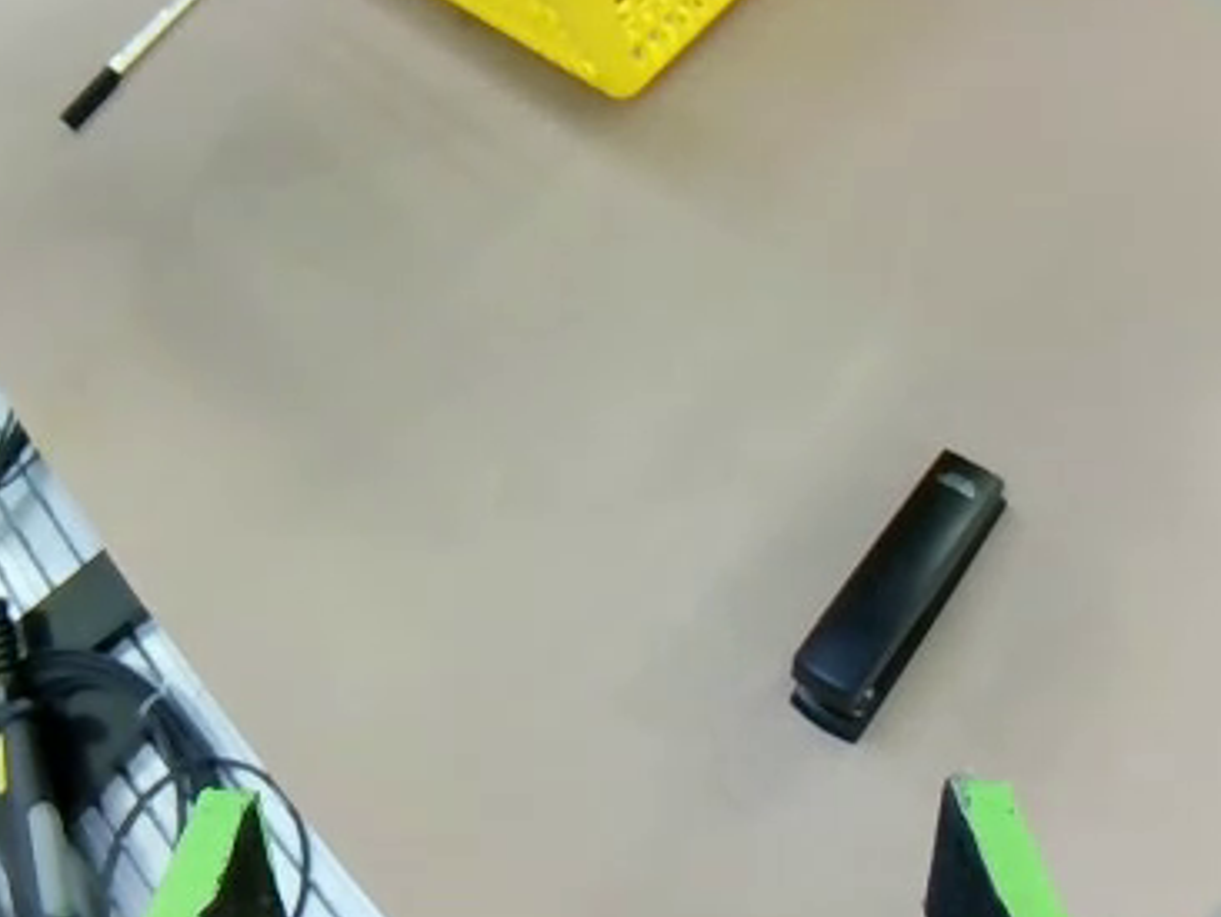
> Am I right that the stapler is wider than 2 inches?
nope
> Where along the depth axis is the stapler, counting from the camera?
17.3 inches
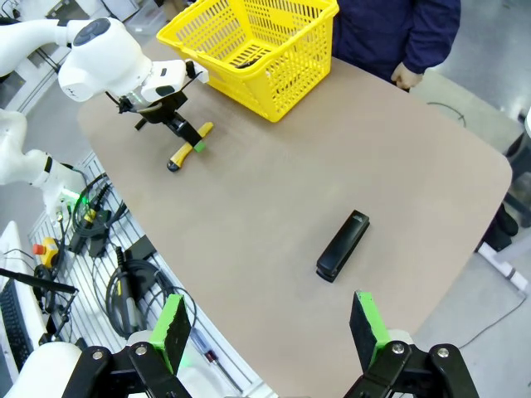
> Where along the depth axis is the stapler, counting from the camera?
17.3 inches
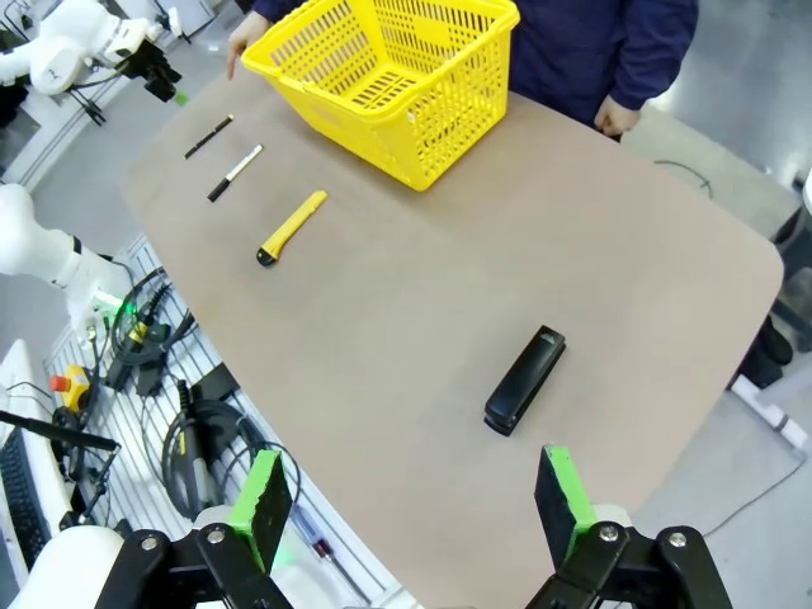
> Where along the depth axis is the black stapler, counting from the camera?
17.2 inches
